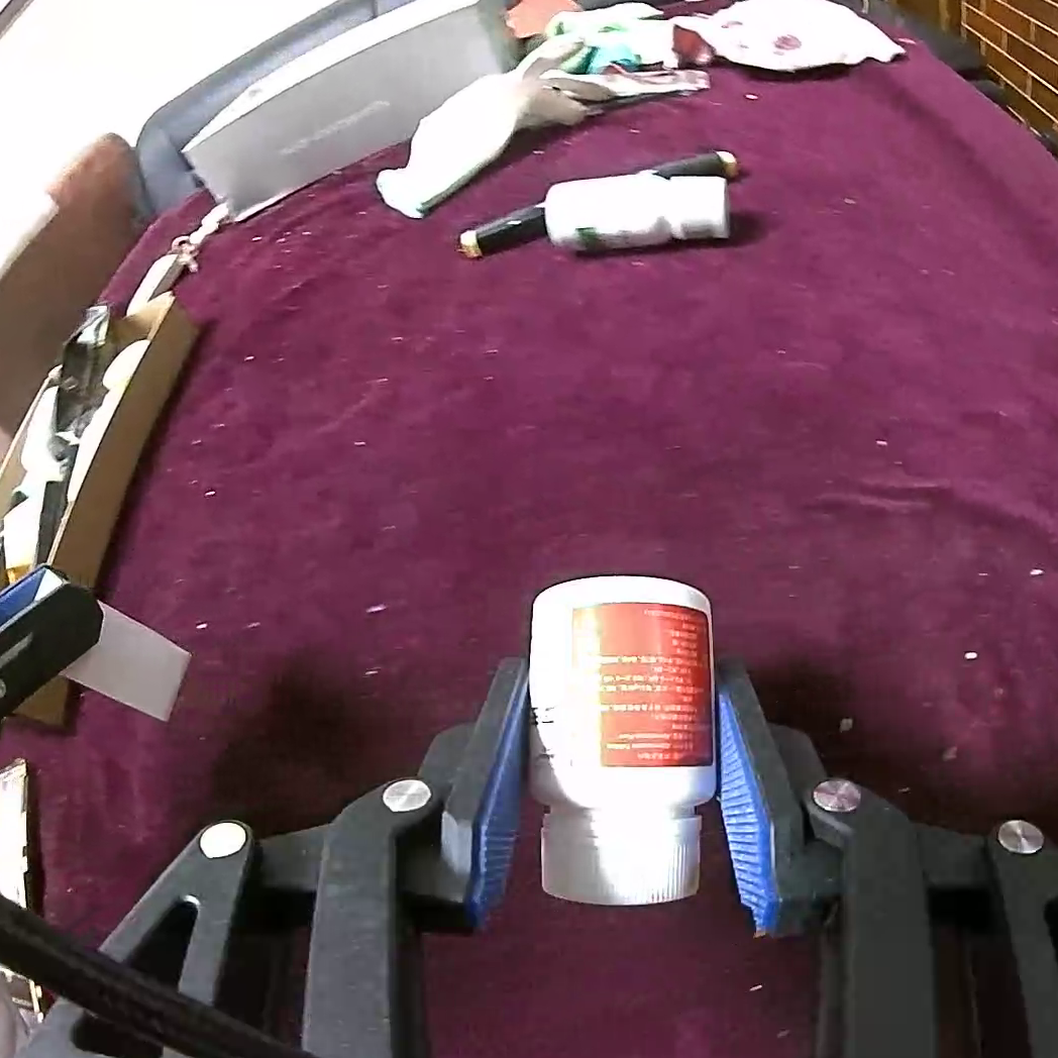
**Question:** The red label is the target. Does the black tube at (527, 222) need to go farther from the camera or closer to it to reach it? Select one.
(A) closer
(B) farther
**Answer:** A

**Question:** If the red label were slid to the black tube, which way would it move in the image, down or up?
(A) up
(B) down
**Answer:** A

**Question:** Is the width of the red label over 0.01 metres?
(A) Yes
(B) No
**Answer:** A

